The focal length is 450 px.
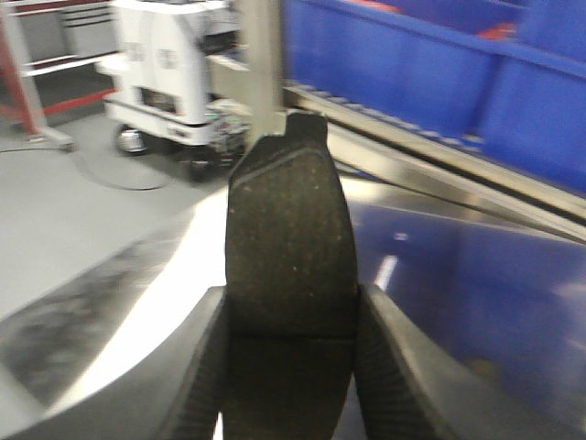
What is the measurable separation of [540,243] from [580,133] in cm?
17.0

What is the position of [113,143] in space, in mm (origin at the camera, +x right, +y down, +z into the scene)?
(-1088, -382, 2757)

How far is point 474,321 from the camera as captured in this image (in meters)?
0.47

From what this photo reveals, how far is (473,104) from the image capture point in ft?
2.41

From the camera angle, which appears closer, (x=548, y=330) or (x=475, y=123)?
(x=548, y=330)

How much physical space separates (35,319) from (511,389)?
0.46m

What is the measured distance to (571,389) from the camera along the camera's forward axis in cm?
40.6

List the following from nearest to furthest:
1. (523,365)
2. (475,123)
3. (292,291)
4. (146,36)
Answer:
(292,291) → (523,365) → (475,123) → (146,36)

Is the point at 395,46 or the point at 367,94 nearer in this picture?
the point at 395,46

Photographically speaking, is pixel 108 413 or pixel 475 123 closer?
pixel 108 413

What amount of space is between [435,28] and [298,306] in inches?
26.69

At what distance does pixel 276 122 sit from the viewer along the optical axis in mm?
792

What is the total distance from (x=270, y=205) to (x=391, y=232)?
50.7 cm

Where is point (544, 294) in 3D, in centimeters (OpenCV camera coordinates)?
(28.0, 9.8, 50.9)

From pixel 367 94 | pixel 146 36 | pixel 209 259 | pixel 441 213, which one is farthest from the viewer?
pixel 146 36

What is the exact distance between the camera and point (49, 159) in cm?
257.2

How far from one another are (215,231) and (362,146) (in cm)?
28.6

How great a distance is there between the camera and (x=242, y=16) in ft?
2.35

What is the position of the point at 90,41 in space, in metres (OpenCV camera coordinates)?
(-1.244, -1.014, 2.804)

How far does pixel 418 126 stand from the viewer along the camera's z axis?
802 mm

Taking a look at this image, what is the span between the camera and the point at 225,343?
0.370ft

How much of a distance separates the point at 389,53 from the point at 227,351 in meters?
0.74

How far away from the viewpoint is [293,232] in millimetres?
117
